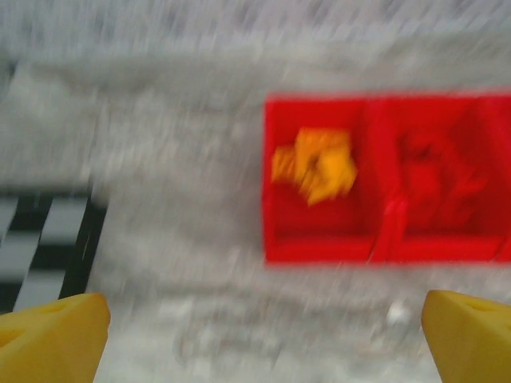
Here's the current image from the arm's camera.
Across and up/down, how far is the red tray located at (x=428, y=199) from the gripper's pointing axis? Right: 171 millimeters, then down: 74 millimeters
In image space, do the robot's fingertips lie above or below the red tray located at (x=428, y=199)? Below
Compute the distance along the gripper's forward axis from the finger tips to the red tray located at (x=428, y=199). Approximately 220 millimeters
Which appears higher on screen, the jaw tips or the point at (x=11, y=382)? The jaw tips
